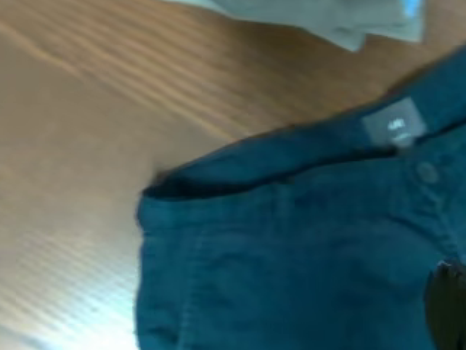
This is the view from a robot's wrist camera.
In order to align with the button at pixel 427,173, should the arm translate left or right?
Right.

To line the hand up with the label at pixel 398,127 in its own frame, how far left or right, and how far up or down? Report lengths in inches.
Right: 5.9 inches, down: 3.6 inches.

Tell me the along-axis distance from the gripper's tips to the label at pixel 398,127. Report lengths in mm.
254 millimetres.

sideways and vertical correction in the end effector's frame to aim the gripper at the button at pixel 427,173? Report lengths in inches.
Right: 6.7 inches, down: 4.7 inches.

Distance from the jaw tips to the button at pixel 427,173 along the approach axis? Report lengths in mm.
234 millimetres.

